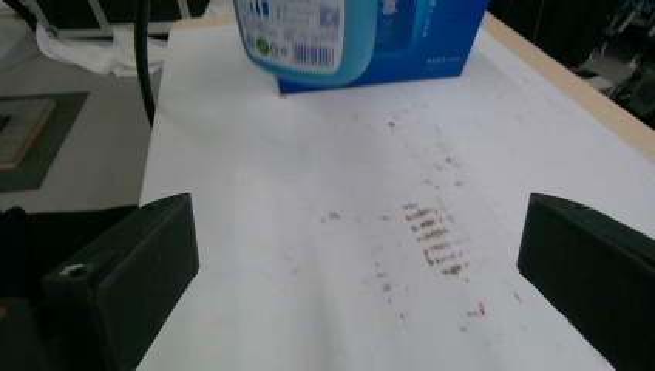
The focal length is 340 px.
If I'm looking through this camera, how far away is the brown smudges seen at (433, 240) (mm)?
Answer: 271
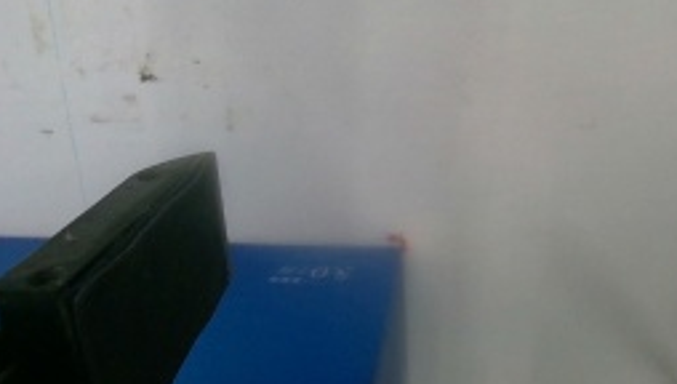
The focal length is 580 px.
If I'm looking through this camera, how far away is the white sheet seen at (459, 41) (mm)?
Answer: 235
